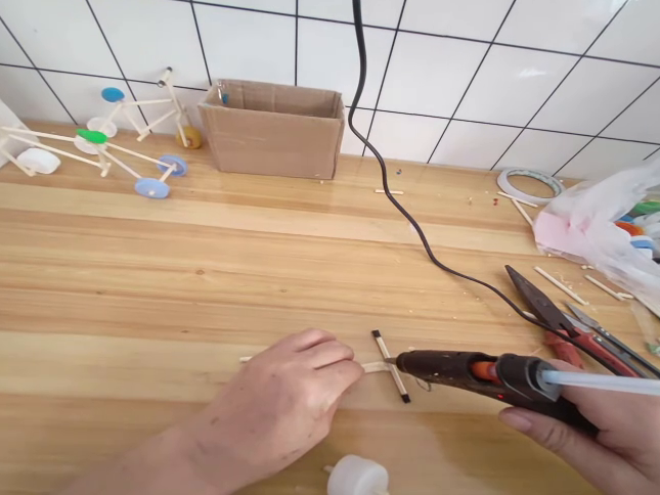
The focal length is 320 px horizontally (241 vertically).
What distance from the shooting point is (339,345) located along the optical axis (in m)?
0.21

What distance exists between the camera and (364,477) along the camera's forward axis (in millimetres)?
173

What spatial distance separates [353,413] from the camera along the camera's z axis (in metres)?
0.23

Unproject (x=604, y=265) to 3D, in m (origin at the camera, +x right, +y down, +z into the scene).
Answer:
(0.287, 0.024, 0.324)

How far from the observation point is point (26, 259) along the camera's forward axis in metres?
0.29

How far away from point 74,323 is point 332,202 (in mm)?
292

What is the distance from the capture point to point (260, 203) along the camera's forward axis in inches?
15.09

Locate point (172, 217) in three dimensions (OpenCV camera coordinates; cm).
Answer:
(-16.9, -4.3, 35.3)

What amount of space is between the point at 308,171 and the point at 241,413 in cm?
34.5

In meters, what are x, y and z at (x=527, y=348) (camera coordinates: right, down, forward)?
(0.178, 0.121, 0.277)

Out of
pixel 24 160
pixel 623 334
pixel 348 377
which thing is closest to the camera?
pixel 348 377

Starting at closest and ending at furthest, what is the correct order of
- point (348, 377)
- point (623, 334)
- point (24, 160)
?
point (348, 377) < point (623, 334) < point (24, 160)

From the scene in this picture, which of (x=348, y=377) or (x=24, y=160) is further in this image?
(x=24, y=160)

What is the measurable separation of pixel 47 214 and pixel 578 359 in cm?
53.1

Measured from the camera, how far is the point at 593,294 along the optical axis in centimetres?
32.6

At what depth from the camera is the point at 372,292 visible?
30.3 cm

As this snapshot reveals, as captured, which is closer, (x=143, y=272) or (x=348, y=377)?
(x=348, y=377)

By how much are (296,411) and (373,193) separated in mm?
331

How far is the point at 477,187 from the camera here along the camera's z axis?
44.6cm

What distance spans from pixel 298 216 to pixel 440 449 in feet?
0.99

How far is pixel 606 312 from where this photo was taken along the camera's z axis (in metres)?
0.31

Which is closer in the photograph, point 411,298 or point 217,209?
point 411,298

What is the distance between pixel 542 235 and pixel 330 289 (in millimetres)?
266
